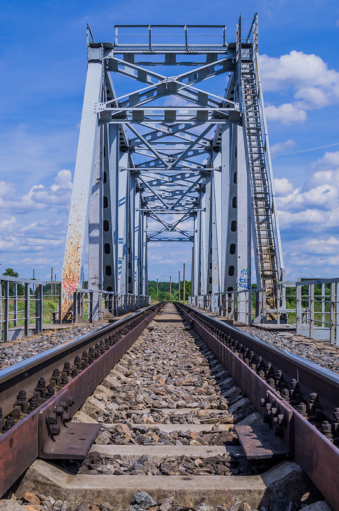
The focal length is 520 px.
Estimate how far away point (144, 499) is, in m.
2.154
